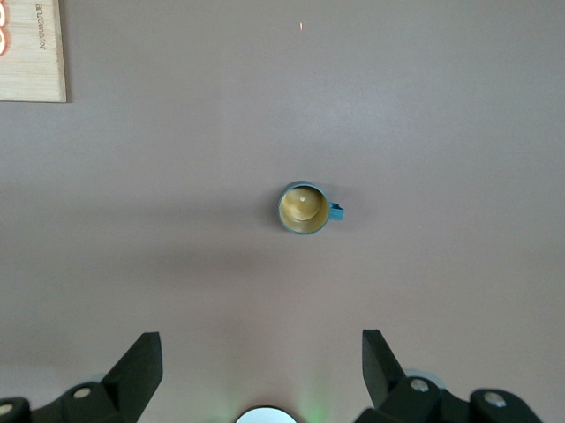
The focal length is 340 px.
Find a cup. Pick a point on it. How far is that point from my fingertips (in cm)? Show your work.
Where the fingertips would meet: at (262, 337), depth ≈ 16.4 cm
Cup: at (305, 207), depth ≈ 62.2 cm
Ahead = object depth − fingertip depth = 62.2 − 16.4 = 45.8 cm
Right of the fingertips ≈ 4.8 cm
Down from the fingertips ≈ -7.0 cm
Total distance = √(ahead² + right² + down²) = √(45.8² + 4.8² + (-7.0)²) = 46.6 cm
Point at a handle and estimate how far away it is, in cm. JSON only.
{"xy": [336, 211], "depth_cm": 60.1}
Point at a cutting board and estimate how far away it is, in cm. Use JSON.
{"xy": [32, 68], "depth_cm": 59.1}
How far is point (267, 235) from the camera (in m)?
0.64
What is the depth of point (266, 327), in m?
0.68
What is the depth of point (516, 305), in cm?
65.3
